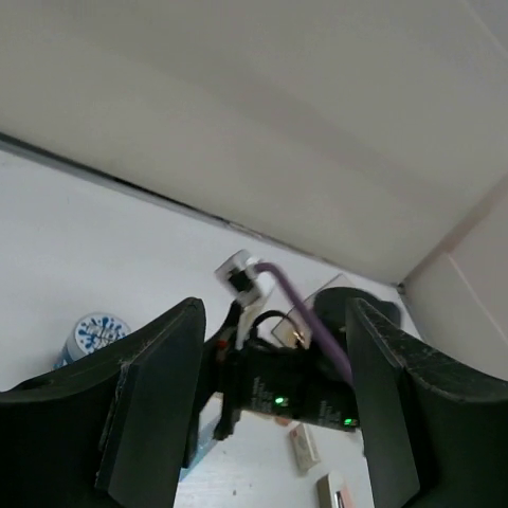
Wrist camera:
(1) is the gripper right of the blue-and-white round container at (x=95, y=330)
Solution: Yes
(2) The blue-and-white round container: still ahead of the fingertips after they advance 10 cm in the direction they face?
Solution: Yes
